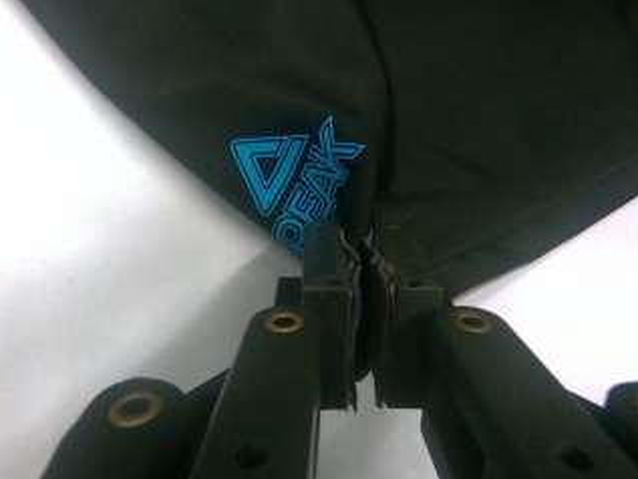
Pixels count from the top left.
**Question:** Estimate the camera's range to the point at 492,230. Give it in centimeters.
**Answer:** 11.5 centimeters

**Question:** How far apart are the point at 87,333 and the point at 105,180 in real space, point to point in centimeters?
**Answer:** 4.2 centimeters

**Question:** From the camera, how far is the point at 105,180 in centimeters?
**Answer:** 11.9 centimeters

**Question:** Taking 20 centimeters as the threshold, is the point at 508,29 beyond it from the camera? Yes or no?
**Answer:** No

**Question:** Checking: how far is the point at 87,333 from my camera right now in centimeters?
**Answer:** 10.6 centimeters

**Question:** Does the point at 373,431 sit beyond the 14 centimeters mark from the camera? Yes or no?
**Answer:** No

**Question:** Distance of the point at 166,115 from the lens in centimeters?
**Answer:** 11.0 centimeters

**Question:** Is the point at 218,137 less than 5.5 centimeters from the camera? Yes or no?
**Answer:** No

